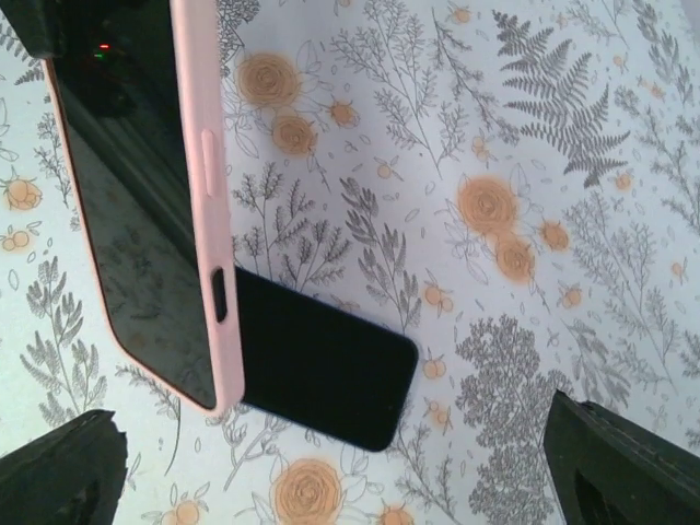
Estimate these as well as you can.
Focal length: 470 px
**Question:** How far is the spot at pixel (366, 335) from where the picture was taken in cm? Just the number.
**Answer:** 28.3

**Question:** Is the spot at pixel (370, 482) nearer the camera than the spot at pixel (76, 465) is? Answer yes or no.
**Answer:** No.

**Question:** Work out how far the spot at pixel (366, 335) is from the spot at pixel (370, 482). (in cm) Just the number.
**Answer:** 8.6

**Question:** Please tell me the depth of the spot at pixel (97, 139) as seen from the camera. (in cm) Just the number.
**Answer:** 14.2

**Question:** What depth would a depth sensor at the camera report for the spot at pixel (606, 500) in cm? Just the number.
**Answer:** 8.2

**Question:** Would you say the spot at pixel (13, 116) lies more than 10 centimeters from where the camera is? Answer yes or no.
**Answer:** Yes.

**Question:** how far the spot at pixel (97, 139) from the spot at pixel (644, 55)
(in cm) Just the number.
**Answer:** 44.1

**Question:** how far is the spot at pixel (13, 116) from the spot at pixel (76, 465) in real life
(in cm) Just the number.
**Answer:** 26.9

